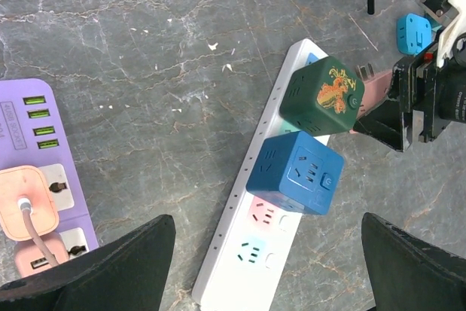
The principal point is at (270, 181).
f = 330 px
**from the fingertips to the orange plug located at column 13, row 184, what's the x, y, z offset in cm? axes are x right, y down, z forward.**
(-14.5, -1.7, 3.4)

